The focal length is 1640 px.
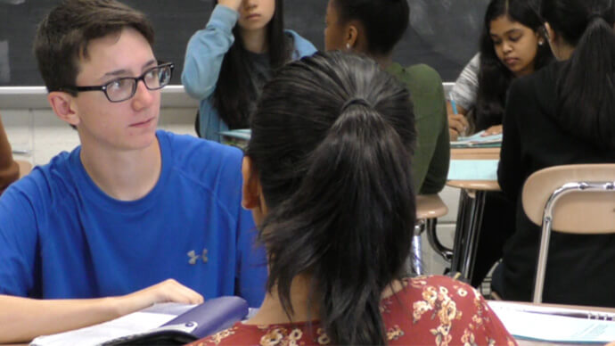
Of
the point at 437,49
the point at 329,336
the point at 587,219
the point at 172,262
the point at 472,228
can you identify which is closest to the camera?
the point at 329,336

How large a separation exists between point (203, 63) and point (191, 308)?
339cm

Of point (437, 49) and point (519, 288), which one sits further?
point (437, 49)

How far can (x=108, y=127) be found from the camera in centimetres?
315

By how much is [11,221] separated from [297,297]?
1.25 m

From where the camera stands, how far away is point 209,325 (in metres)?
2.30

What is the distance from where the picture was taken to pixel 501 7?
6809 millimetres

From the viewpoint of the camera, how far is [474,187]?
5.39 metres

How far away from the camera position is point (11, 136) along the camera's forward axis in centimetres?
748

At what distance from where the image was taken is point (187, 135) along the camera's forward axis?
339 cm

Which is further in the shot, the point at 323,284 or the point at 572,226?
the point at 572,226

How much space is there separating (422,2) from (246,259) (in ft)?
15.6

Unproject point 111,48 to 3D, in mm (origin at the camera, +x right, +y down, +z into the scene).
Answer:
(-373, -237, 3119)

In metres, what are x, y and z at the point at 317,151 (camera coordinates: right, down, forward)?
(0.01, -0.02, 1.76)

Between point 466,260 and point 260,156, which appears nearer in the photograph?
point 260,156

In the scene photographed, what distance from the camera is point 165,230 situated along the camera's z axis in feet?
10.3

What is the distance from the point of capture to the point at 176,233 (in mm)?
3168

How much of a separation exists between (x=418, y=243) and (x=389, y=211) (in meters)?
3.28

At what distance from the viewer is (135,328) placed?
2.45 metres

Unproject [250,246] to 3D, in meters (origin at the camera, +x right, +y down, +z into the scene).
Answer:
(-0.11, 0.14, 3.22)

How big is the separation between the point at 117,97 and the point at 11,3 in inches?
161

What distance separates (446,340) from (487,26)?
5168 mm

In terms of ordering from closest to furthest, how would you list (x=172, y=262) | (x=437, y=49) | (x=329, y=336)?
(x=329, y=336)
(x=172, y=262)
(x=437, y=49)
